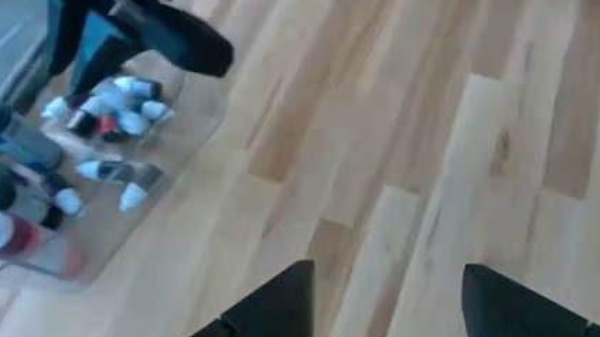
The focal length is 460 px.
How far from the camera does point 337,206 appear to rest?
0.415m

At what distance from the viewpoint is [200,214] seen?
0.428 m

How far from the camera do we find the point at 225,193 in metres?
0.434

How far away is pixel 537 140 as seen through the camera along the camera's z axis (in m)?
0.417

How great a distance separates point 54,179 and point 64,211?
0.099ft

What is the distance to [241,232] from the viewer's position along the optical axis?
415mm

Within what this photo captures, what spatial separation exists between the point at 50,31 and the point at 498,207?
385mm

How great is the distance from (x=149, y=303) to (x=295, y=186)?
161 millimetres

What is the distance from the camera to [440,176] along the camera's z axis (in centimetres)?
41.5

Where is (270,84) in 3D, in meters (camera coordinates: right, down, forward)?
(-0.028, -0.085, 0.481)

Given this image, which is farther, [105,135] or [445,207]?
[105,135]

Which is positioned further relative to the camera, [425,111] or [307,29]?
[307,29]

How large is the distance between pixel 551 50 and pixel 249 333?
49.7cm

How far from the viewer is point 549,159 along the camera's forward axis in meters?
0.408

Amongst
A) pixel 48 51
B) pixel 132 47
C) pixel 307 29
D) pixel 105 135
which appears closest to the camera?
pixel 132 47

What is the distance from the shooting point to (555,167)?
404 millimetres

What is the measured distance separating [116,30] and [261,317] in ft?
1.016

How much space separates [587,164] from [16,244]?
478 mm

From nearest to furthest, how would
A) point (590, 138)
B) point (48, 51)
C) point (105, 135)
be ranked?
point (48, 51), point (590, 138), point (105, 135)

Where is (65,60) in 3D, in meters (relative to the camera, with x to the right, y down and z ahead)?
(-0.176, -0.081, 0.378)

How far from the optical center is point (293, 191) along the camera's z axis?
426mm

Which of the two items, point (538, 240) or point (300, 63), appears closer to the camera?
point (538, 240)

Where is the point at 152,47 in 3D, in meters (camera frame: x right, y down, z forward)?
(-0.095, -0.078, 0.321)
